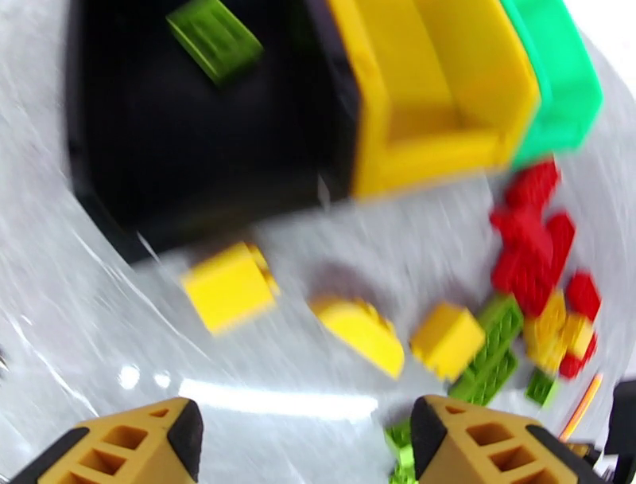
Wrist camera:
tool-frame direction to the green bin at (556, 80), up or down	up
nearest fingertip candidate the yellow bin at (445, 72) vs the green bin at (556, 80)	the yellow bin
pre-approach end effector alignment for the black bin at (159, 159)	0.089 m to the left and 0.050 m up
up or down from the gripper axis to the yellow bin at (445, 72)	up
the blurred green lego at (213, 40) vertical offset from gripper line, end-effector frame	0.119 m up
